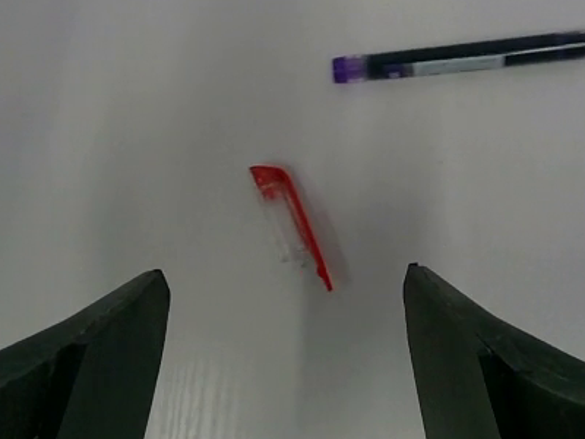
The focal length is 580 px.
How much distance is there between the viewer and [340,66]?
207 millimetres

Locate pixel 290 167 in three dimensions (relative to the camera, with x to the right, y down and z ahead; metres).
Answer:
(-0.001, -0.019, 0.208)

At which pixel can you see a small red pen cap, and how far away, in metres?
(290, 227), 0.205 metres

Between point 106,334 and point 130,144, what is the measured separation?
5.28 inches

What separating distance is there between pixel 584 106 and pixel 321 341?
0.118m

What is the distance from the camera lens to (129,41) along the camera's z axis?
0.761 feet

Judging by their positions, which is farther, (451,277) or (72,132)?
(72,132)

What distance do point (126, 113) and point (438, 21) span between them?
12.3cm

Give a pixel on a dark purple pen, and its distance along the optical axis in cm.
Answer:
(516, 50), 19.4 cm

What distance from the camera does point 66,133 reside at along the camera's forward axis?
0.761ft

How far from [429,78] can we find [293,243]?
0.248 feet

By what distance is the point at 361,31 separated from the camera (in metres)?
0.210

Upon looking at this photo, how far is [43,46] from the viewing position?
0.241m

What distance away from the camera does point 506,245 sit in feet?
0.616

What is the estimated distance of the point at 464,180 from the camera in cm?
19.4

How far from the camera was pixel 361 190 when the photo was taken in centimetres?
20.1

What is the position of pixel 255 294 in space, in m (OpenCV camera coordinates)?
(-0.013, 0.026, 0.204)

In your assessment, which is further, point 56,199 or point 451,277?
point 56,199

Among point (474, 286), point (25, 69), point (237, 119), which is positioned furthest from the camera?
point (25, 69)
